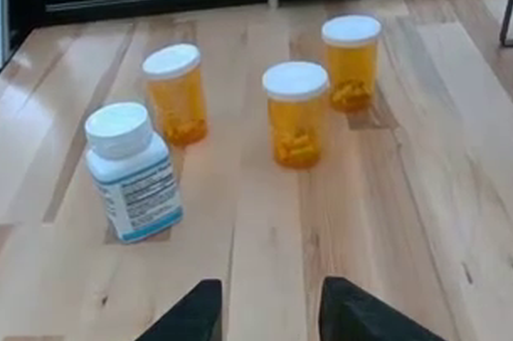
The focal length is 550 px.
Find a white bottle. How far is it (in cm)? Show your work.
Position in the image: (130, 163)
Endpoints: (106, 106), (157, 230)
Apparent size = √((157 - 106)² + (230 - 106)²) = 134 px
Real size ≈ 8.7 cm
Distance = focal length · real size / apparent size = 550 · 8.7 / 134 = 35.7 cm
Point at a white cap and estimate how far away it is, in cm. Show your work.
Position in the image: (293, 79)
Endpoints: (263, 80), (327, 80)
Apparent size = 327 - 263 = 64 px
Real size ≈ 4.3 cm
Distance = focal length · real size / apparent size = 550 · 4.3 / 64 = 37.0 cm
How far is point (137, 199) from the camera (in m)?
0.349
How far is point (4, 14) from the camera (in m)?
0.645
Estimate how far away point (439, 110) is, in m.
0.440
